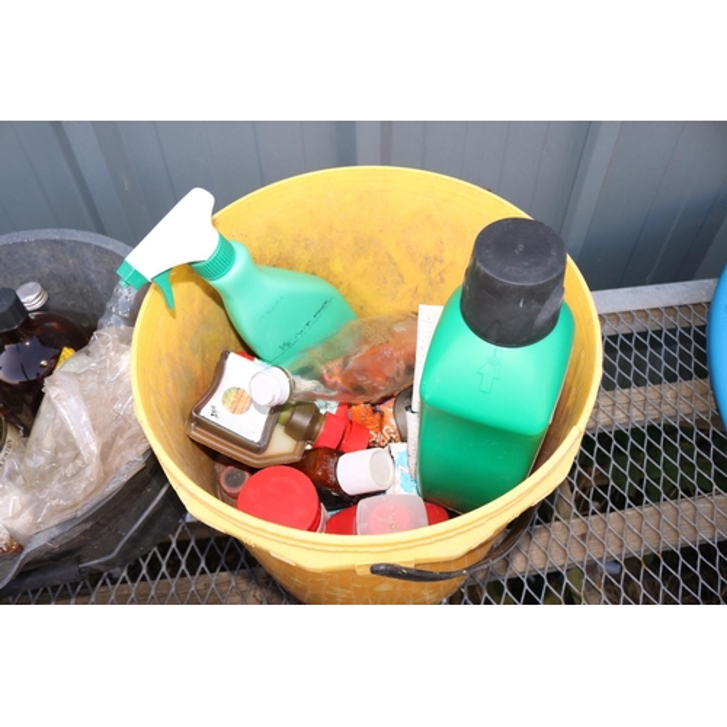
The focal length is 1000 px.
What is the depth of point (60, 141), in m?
0.875
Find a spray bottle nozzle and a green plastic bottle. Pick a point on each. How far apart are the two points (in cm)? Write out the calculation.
Spray bottle nozzle: at (173, 243), depth: about 65.8 cm
Green plastic bottle: at (493, 367), depth: about 58.3 cm
Difference across the image: about 21.7 cm
Depth difference = 65.8 - 58.3 = 7.5 cm
Total distance = sqrt(difference across the image^2 + depth difference^2) = sqrt(21.7^2 + 7.5^2) = 23.0 cm
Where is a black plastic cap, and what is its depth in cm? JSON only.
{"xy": [513, 282], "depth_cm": 54.5}
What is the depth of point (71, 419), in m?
0.696
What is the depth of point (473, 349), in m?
0.584
